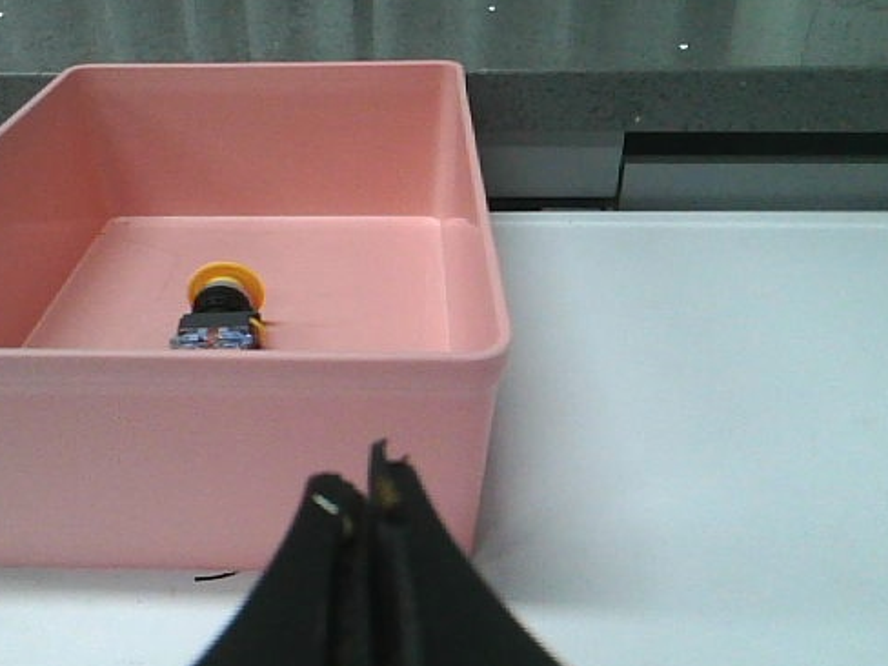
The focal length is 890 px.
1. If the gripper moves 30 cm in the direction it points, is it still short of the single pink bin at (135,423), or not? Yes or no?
no
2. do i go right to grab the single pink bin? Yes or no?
no
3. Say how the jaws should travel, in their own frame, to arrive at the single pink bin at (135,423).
left by 7.2 cm, down by 7.0 cm, forward by 15.8 cm
